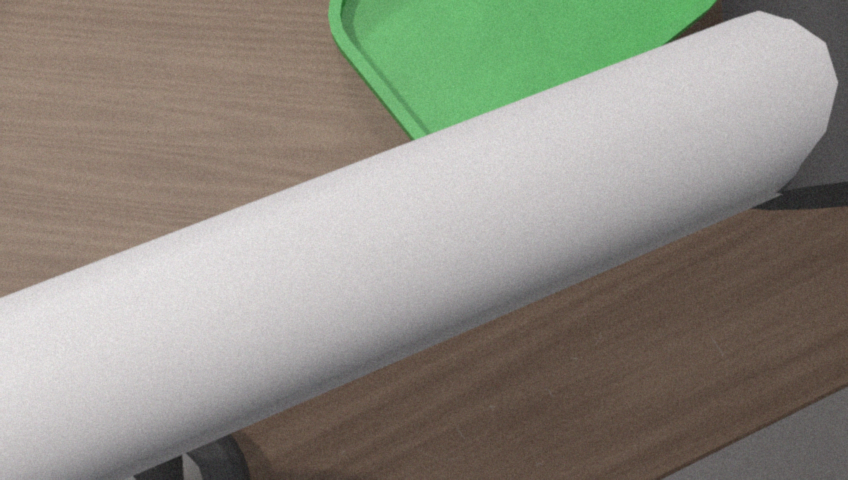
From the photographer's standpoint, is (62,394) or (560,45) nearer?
(62,394)

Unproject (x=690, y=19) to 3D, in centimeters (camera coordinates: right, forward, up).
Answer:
(12.0, 81.2, 9.9)

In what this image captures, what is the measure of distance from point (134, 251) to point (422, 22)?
1.457ft

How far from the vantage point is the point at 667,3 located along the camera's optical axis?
0.83m

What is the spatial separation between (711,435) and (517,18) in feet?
0.68

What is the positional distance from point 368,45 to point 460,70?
0.04 meters

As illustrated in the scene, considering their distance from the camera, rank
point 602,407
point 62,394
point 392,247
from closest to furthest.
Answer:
point 62,394, point 392,247, point 602,407

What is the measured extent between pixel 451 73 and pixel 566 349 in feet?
0.45

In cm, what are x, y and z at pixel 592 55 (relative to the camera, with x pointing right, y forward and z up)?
(7.7, 82.4, 8.4)

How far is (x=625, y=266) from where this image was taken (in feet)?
2.69

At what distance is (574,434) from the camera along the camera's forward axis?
81.1 centimetres

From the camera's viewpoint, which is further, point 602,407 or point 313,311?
point 602,407

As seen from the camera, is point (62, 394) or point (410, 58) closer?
point (62, 394)

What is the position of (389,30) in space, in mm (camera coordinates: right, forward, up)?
(-16, 825, 96)

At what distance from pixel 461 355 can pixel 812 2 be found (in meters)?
0.38

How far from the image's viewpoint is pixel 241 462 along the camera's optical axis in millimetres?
785

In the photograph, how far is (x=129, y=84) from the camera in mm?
826

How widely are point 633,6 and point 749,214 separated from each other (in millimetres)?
109

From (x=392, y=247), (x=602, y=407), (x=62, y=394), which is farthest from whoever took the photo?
(x=602, y=407)

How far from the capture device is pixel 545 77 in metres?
0.82

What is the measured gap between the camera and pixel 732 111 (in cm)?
44.1

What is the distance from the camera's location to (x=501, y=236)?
1.361ft

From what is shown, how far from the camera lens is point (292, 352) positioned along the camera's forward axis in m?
0.40
